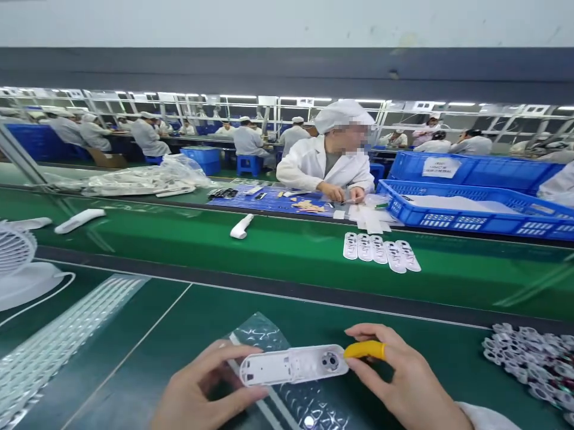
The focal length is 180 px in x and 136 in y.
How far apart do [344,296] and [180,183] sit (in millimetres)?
955

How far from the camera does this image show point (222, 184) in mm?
959

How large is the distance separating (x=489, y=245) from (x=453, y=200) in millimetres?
350

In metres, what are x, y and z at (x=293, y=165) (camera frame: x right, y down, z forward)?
(0.032, -0.306, 0.849)

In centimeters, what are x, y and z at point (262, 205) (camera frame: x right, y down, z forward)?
(-9.3, -4.6, 71.6)

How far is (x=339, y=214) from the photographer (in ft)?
2.116

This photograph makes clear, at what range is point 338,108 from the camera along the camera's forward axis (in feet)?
2.316

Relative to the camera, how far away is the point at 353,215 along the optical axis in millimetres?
657

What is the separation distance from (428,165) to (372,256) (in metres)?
1.569

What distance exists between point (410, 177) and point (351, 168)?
948 mm

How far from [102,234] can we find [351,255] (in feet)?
2.187

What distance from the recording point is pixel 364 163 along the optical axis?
0.955m

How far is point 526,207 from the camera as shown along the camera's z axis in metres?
0.733

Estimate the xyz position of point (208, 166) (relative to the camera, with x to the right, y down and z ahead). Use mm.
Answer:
(-1209, -1001, 2911)

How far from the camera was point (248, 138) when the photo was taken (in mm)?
2870

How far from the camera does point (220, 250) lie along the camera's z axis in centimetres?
47.1

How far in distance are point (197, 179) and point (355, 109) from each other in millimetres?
804

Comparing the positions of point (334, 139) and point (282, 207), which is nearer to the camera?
point (282, 207)

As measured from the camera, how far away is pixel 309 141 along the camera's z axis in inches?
35.35
